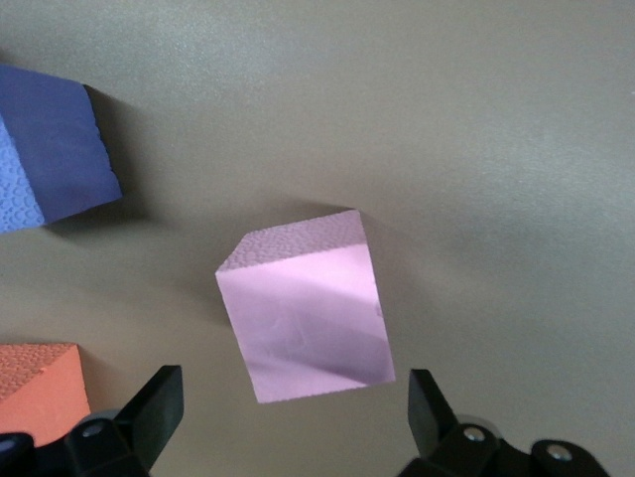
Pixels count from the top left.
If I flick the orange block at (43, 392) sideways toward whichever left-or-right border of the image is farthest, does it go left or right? right
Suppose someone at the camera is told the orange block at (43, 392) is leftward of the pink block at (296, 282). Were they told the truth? yes
